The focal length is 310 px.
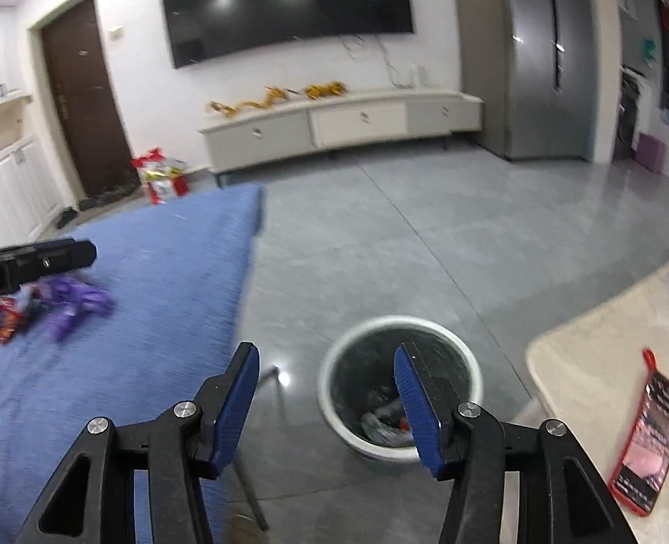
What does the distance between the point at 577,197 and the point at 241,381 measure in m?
1.905

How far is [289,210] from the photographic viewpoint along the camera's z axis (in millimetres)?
1415

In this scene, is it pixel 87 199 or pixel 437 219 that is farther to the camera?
pixel 87 199

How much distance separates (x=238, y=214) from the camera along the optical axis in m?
0.428

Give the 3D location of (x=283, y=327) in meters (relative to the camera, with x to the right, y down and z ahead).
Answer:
(-0.147, 0.158, 0.871)

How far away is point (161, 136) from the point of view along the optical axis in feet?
5.509

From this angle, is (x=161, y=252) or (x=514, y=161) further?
(x=514, y=161)

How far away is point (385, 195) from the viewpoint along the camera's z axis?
1.423m

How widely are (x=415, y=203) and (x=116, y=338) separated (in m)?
1.290

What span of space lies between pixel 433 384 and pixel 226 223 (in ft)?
1.269

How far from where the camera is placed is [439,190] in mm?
1427

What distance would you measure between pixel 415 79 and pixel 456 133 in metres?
0.515

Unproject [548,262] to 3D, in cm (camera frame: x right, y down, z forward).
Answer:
(79.0, -3.4, 94.3)

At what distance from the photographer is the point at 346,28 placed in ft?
4.789

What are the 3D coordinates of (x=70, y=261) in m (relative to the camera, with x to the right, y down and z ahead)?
(-0.162, -0.006, 0.138)

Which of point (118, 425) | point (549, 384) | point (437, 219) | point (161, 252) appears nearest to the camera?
point (118, 425)

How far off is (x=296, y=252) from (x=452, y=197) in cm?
79.0

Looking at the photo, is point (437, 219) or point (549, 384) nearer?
point (549, 384)

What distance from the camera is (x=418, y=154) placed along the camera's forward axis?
1849 millimetres

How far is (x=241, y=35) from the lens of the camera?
1.361 m

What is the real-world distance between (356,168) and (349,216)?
0.559 metres

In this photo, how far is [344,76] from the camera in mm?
1712

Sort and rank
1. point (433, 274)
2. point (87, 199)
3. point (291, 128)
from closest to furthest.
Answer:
point (433, 274), point (291, 128), point (87, 199)
